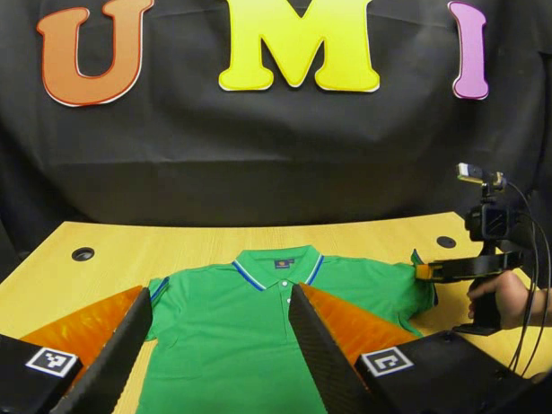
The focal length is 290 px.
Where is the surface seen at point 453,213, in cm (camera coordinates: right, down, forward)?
(52.9, 3.8, 73.2)

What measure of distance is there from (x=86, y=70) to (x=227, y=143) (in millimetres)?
382

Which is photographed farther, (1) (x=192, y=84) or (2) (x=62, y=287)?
(1) (x=192, y=84)

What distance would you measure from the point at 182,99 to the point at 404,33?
0.537m

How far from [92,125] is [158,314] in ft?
1.575

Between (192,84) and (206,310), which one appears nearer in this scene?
(206,310)

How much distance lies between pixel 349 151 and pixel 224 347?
1.624 ft

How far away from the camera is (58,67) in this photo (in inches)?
17.29

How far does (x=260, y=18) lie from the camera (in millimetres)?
470

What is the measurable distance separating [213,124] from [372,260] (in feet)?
1.481

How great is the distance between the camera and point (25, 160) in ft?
1.685

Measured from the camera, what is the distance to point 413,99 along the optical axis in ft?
1.842

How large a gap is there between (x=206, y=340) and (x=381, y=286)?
12.41 inches

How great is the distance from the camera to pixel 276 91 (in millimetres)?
543

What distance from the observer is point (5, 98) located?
0.419 m

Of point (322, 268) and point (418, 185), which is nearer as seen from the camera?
point (322, 268)

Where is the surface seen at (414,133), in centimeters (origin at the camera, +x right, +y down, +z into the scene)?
(33.5, -18.3, 60.4)

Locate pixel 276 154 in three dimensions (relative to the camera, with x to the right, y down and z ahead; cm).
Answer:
(0.2, -12.6, 59.7)

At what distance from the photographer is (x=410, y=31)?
49.1 cm

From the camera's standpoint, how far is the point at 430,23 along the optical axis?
47.8 centimetres

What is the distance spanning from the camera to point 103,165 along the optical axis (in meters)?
0.566
